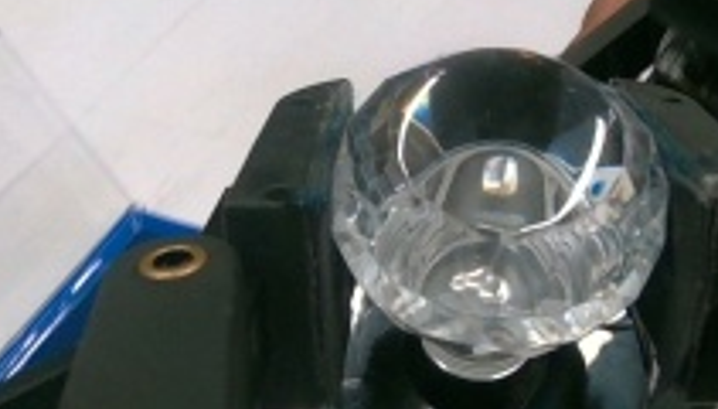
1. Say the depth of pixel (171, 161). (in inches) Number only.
14.0
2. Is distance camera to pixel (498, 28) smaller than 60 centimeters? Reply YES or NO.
YES.
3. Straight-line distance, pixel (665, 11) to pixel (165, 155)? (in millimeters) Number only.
258
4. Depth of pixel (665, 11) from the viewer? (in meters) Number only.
0.155
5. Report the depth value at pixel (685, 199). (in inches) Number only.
3.1
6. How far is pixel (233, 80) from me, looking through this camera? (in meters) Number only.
0.398
